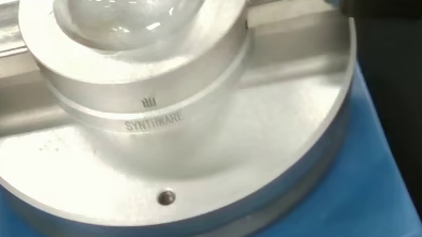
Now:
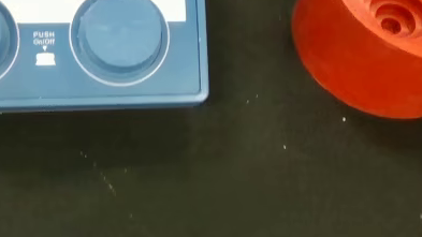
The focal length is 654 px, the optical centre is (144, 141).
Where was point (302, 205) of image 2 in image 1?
out of view
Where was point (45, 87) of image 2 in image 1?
out of view
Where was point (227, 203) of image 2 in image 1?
out of view
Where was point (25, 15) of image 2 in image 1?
out of view
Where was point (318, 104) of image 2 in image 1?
out of view
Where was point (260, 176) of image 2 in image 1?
out of view
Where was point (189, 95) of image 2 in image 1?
out of view
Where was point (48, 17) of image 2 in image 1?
out of view
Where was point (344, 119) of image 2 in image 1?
out of view
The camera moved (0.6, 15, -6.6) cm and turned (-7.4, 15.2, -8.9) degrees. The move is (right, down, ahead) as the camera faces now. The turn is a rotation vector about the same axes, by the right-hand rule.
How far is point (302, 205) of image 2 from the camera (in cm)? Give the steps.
Same point in image 1: out of view, so can't triangulate
Depth ≈ 29.3 cm
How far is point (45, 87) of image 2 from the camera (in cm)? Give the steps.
Same point in image 1: out of view, so can't triangulate
Depth ≈ 26.9 cm
